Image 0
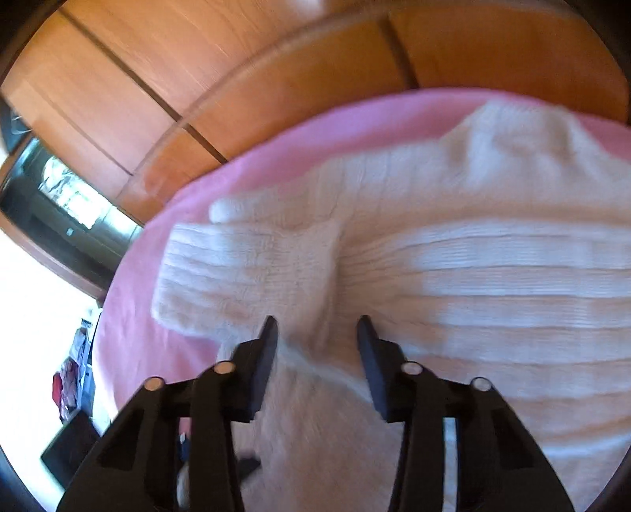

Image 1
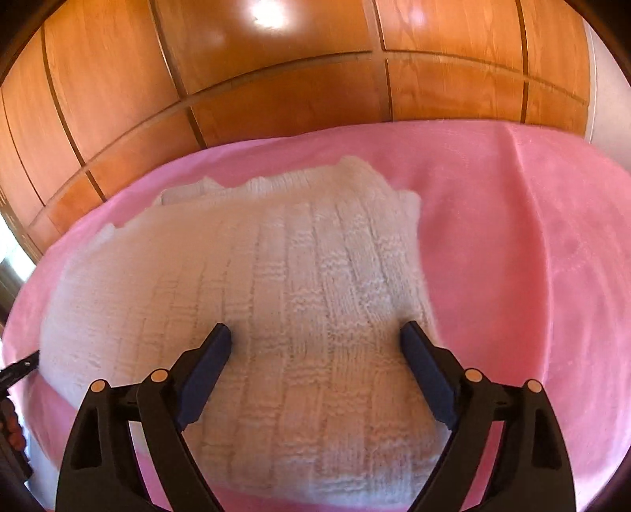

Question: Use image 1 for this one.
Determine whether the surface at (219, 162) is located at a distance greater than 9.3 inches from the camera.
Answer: Yes

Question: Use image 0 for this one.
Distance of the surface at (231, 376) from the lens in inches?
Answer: 3.0 inches or so.

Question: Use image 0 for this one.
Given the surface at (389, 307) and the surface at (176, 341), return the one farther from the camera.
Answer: The surface at (176, 341).

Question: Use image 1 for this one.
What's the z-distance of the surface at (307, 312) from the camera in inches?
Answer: Looks like 4.6 inches.

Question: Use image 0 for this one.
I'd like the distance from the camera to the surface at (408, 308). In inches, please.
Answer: Somewhere near 4.8 inches.

